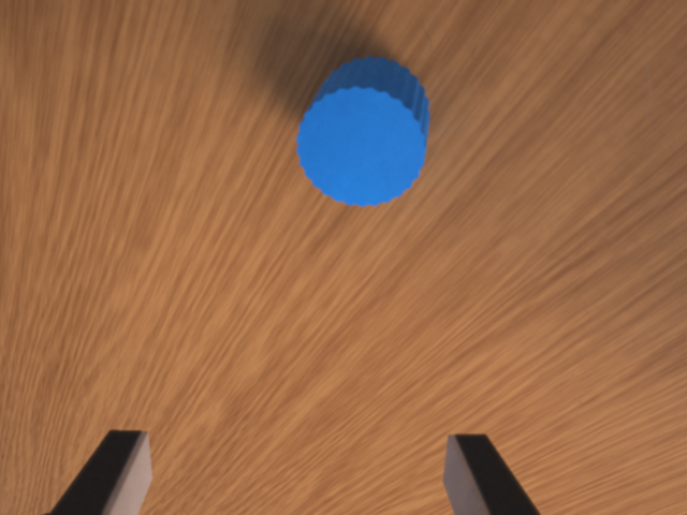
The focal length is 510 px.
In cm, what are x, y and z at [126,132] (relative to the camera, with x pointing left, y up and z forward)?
(7.7, 4.4, 17.6)

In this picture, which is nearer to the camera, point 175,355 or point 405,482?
point 175,355

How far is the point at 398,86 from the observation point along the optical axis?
0.135 m

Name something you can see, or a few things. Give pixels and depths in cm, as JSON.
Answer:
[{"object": "cap", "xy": [365, 132], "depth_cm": 13.5}]

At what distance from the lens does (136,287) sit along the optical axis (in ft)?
0.737

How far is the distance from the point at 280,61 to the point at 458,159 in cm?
6.2

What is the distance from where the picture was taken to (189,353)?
0.811 feet

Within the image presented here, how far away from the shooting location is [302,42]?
5.81 inches

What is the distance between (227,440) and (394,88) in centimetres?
23.1

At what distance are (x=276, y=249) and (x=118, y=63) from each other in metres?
0.084

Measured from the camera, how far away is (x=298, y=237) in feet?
0.628

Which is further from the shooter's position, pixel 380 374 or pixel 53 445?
pixel 53 445

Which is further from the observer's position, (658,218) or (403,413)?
(403,413)

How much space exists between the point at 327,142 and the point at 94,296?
157 mm

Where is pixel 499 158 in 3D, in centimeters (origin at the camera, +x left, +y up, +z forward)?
(-4.7, 3.0, 16.0)

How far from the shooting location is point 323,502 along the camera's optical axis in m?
0.313

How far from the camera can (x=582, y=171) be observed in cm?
15.8

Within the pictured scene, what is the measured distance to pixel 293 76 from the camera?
0.154m
